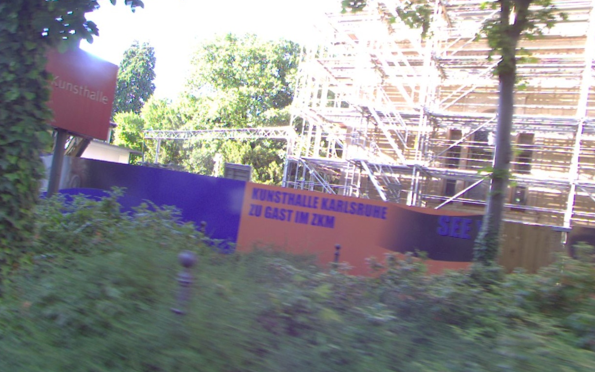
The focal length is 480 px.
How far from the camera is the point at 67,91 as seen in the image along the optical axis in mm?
8269

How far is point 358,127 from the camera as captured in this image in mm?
21793

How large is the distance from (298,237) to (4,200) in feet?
19.6

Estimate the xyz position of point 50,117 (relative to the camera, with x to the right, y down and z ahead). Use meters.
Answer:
(-2.23, -0.59, 4.37)

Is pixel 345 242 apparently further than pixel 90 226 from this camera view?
Yes

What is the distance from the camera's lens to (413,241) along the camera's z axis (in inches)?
353

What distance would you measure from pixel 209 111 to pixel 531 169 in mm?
31640

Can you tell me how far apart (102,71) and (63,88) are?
886 millimetres

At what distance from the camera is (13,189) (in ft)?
13.4

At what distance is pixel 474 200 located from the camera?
19775mm

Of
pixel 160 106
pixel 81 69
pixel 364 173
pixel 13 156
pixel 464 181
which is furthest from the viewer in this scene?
pixel 160 106

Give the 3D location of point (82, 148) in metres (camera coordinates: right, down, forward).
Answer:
(-8.02, -1.35, 18.06)

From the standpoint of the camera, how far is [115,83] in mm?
9126

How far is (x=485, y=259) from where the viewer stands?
732cm

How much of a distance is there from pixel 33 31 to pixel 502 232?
6.60 meters

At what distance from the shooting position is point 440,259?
8737 mm

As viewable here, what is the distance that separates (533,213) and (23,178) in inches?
714

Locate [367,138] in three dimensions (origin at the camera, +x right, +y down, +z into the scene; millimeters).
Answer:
(2632, -1686, 17950)

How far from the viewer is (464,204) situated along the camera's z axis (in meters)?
19.7

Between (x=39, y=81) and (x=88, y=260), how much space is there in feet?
6.79

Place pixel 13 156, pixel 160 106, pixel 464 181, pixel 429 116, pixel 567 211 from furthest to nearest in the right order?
pixel 160 106 → pixel 464 181 → pixel 429 116 → pixel 567 211 → pixel 13 156

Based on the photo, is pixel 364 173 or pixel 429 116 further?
pixel 364 173

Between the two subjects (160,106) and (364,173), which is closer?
(364,173)
